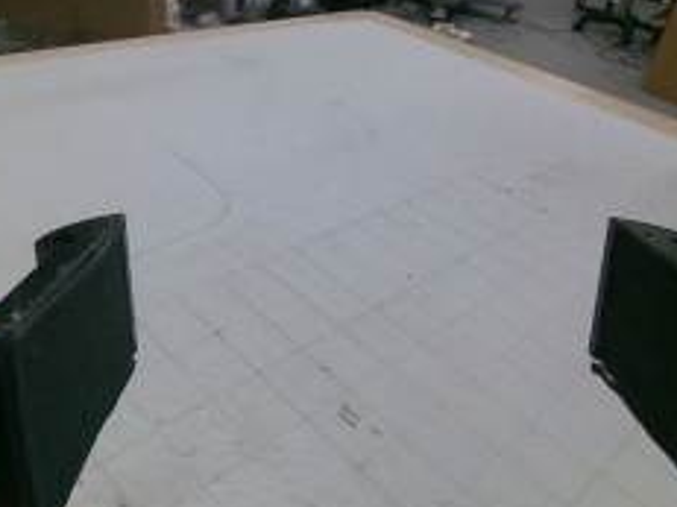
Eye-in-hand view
**Question:** Depth estimate for pixel [561, 391], please.
**Answer:** approx. 23.3 cm

**Question:** In this image, is pixel [593, 186] over 60 cm away from the camera?
**Answer:** no

**Question:** How distant is pixel [561, 391] from pixel [593, 186]?
**Answer:** approx. 18.4 cm

**Question:** Say the depth of pixel [405, 57].
**Answer:** approx. 53.7 cm

**Question:** the depth at pixel [51, 92]?
**Answer:** approx. 37.5 cm

**Question:** Judging by depth only, is pixel [423, 218] nearer to the viewer than pixel [613, 36]?
**Answer:** yes

**Question:** Report the depth value at pixel [250, 505].
**Answer:** approx. 17.6 cm

**Question:** Now find how far pixel [51, 92] is from pixel [405, 57].
**Answer:** approx. 29.1 cm

